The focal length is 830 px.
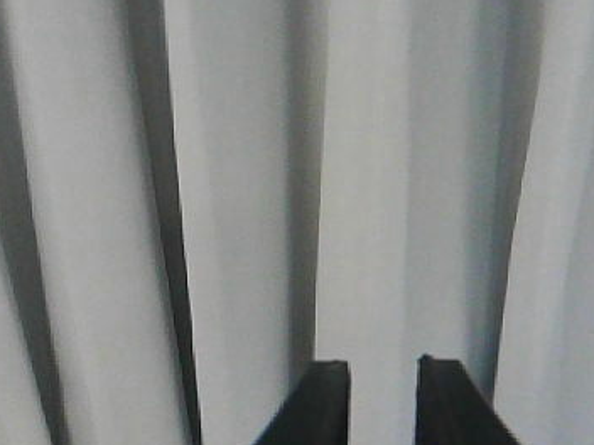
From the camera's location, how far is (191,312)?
580 mm

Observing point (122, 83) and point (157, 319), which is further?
point (157, 319)

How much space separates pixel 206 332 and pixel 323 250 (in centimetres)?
10.5

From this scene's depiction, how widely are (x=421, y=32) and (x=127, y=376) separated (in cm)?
34.0

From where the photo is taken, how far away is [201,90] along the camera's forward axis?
0.509 meters

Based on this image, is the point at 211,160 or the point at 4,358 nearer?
the point at 211,160

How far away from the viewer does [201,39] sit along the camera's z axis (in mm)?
498

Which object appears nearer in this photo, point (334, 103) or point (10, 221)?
point (334, 103)

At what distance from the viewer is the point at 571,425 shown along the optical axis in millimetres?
541

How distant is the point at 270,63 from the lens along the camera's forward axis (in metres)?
0.518

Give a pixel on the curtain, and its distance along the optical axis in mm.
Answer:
(572, 172), 451 mm

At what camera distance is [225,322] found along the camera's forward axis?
0.574 m

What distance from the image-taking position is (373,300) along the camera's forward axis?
1.730 feet

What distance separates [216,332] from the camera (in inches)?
22.76

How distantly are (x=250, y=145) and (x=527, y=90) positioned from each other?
177 millimetres

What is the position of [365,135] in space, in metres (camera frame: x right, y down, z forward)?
(0.040, -0.052, 0.490)

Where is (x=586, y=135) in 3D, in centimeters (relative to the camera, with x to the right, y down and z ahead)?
(15.8, -4.8, 44.4)

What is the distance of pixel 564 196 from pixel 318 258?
0.169 m
